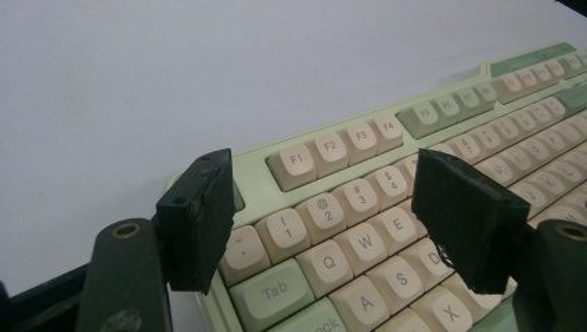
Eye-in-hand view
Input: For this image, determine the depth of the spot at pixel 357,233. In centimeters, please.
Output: 12.5cm, roughly.
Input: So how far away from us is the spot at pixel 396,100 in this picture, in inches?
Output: The depth is 9.2in.
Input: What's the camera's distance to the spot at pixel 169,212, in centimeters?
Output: Roughly 6.7cm from the viewpoint.
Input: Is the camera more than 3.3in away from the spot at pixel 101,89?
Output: Yes
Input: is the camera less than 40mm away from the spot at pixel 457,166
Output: No
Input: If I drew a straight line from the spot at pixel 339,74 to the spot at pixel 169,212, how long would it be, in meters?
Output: Best guess: 0.205m.
